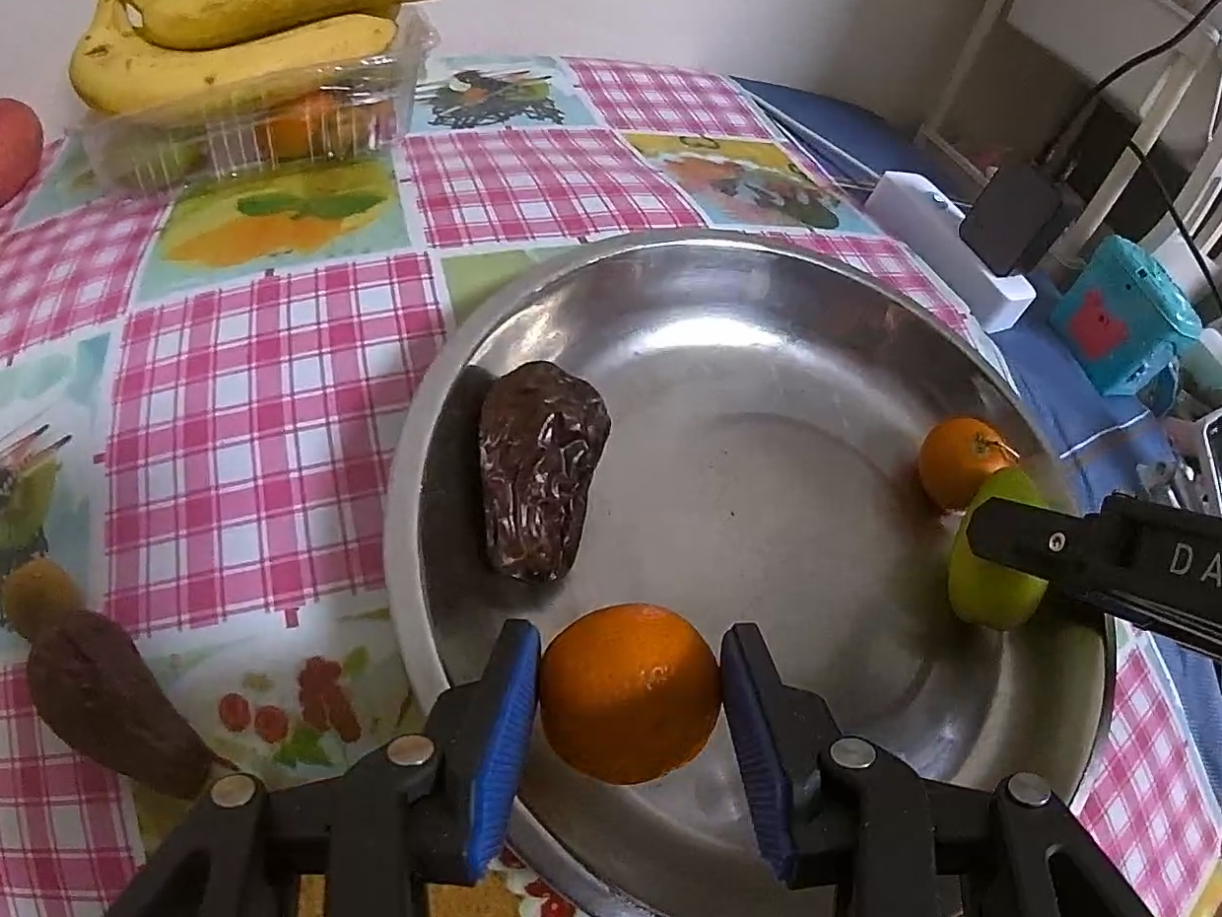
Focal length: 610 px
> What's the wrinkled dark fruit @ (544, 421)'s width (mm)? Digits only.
28
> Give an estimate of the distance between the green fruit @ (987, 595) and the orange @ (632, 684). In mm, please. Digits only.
124
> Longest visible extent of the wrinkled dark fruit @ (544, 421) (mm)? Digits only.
52
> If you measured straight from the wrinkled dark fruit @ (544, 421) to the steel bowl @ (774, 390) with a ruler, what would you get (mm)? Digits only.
105
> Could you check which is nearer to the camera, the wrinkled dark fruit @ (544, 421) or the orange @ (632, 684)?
orange
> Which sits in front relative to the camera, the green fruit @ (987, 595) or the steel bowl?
green fruit
